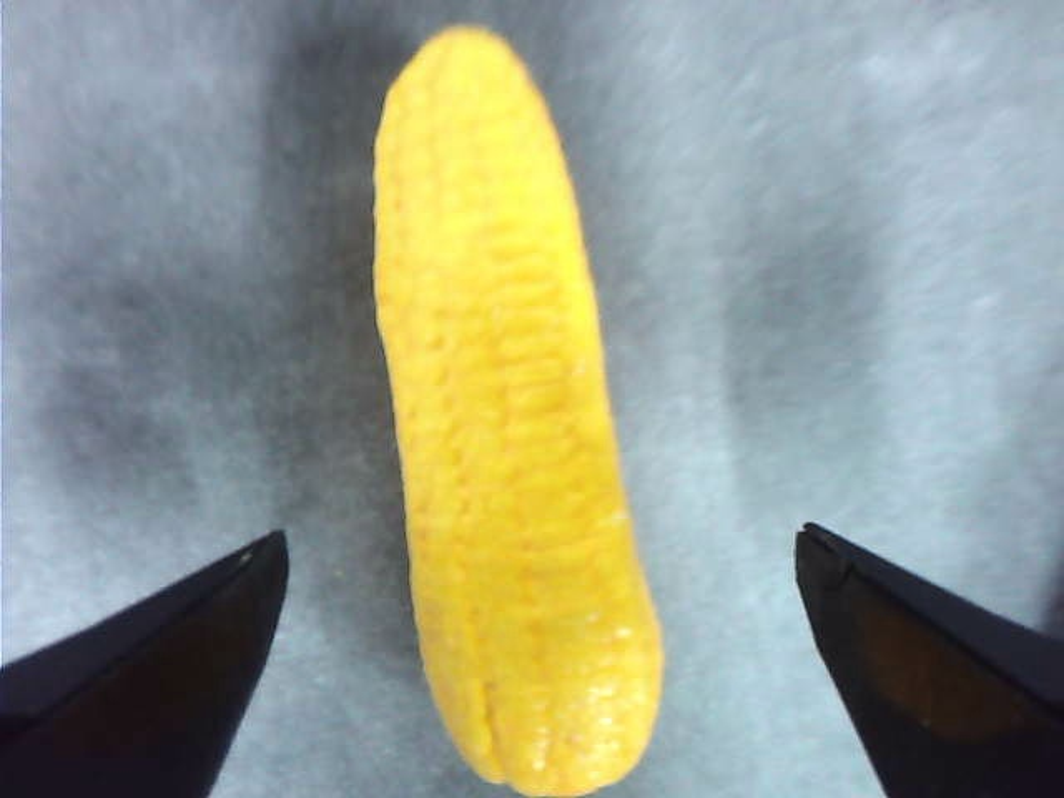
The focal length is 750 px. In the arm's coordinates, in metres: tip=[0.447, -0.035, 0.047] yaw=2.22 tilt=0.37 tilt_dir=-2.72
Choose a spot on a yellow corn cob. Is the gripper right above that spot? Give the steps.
Yellow corn cob: pixel (537, 624)
Going straight down, the gripper lands at: (544, 552)
Error right in the image ~ -0.002 m
Error up in the image ~ -0.010 m
Image right, in the arm's axes = (cos(yaw), sin(yaw)) = (cos(2.22), sin(2.22)) = (-0.605, 0.797)
Image up, in the arm's axes = (-sin(yaw), cos(yaw)) = (-0.797, -0.605)
Move = error right * image right + error up * image up = -0.002 * (-0.605, 0.797) + (-0.010) * (-0.797, -0.605) = (0.009, 0.004) m
Target = tip + move = (0.447, -0.035) + (0.009, 0.004) = (0.456, -0.031) m
Distance to move = sqrt(0.009**2 + 0.004**2) = 0.010 m
Lined up (within 0.02 m)? 0.010 < 0.02, so yes
